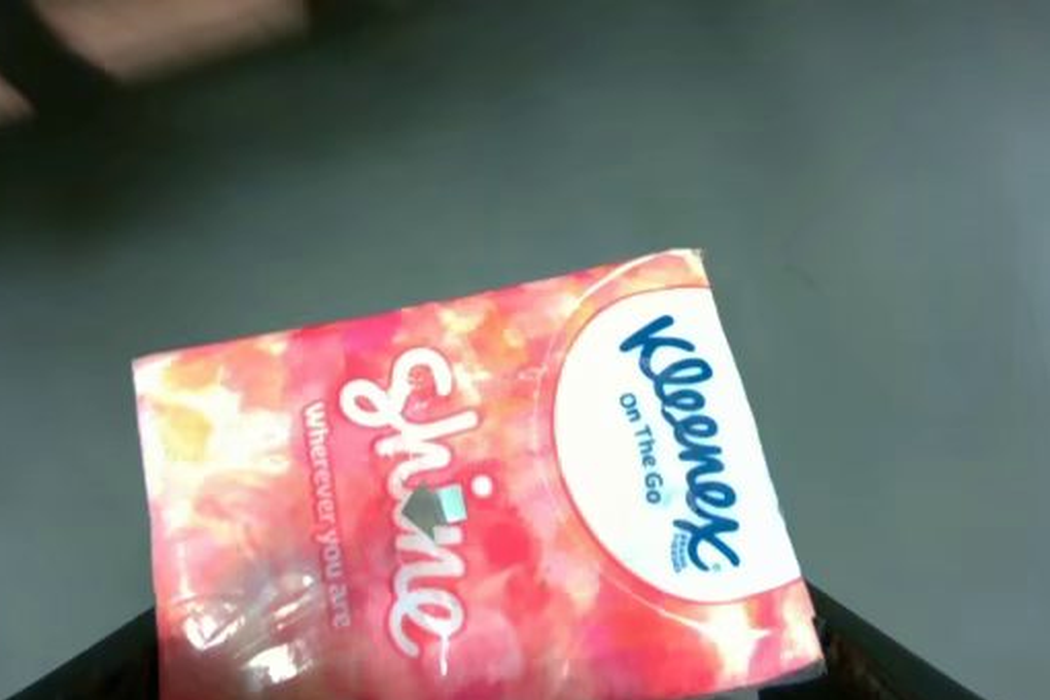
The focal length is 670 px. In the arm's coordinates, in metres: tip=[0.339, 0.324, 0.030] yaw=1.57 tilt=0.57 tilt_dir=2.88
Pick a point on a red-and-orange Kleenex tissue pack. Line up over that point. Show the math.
Red-and-orange Kleenex tissue pack: pixel (474, 552)
Where the gripper would land: (495, 608)
Gap right in the picture ≈ -0.006 m
Gap up in the picture ≈ 0.011 m
Picture right, in the arm's axes = (cos(yaw), sin(yaw)) = (cos(1.57), sin(1.57)) = (0.001, 1.000)
Picture up, in the arm's axes = (-sin(yaw), cos(yaw)) = (-1.000, 0.001)
Move = gap right * picture right + gap up * picture up = -0.006 * (0.001, 1.000) + 0.011 * (-1.000, 0.001) = (-0.011, -0.006) m
New position = tip + move = (0.339, 0.324) + (-0.011, -0.006) = (0.328, 0.318) m
Length of the move = sqrt((-0.011)^2 + (-0.006)^2) = 0.013 m
Lined up to begin with (within 0.02 m)? 0.013 < 0.02, so yes
